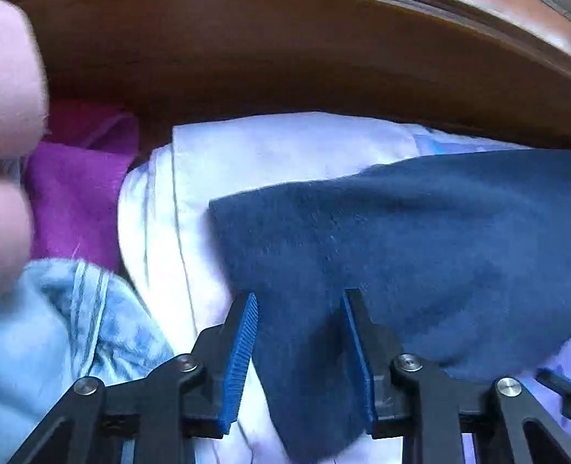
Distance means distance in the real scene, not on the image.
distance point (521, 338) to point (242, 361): 14.7 centimeters
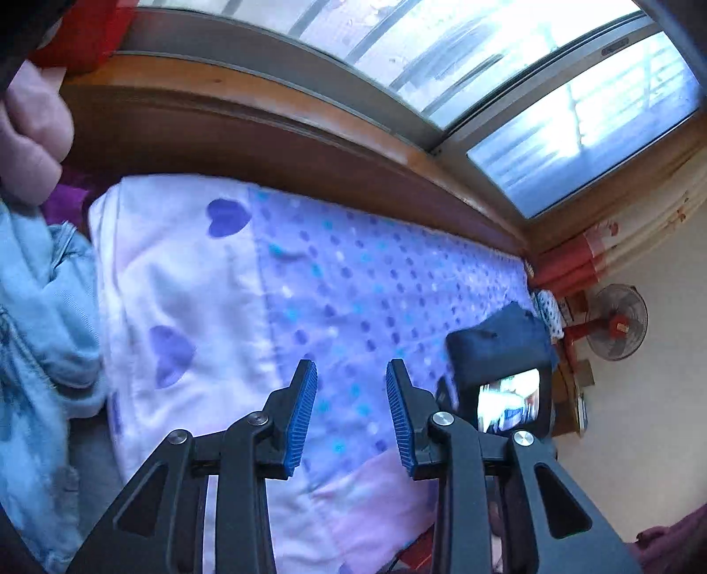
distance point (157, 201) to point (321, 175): 18.2 centimeters
